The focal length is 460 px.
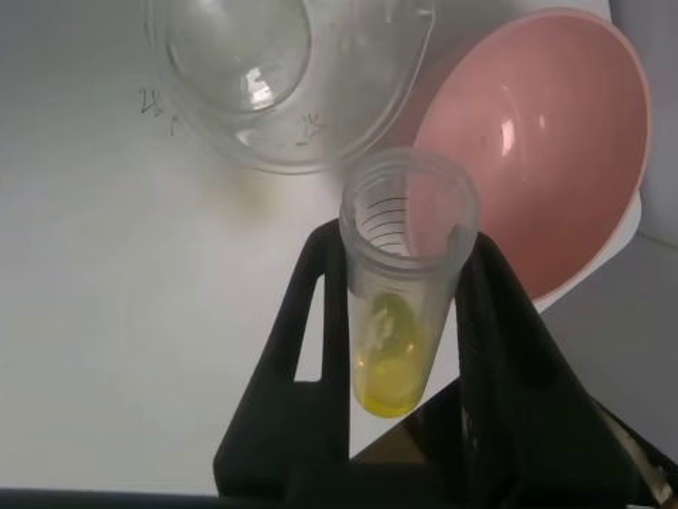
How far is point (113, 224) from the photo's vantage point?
0.235 meters

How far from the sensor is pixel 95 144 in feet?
0.717

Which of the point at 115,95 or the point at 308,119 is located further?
the point at 308,119

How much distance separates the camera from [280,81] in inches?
9.18

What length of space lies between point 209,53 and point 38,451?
0.241 meters

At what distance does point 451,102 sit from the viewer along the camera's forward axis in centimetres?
25.5

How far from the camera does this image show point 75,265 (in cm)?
23.6

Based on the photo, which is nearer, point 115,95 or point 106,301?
point 115,95

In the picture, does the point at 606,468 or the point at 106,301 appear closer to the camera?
the point at 606,468

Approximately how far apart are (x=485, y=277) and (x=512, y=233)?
0.206 m

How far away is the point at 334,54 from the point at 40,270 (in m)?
0.182

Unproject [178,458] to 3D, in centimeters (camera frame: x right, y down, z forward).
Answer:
(-10.6, 13.5, 30.6)

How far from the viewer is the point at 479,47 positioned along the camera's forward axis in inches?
7.43

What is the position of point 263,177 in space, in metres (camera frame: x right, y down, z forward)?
(-0.041, -0.042, 0.252)

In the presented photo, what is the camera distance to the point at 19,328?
9.40 inches

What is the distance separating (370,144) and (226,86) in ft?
0.278

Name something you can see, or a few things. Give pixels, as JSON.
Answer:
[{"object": "beaker", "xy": [283, 78]}, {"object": "yellow tube", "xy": [401, 306]}]

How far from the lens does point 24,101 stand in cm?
20.3
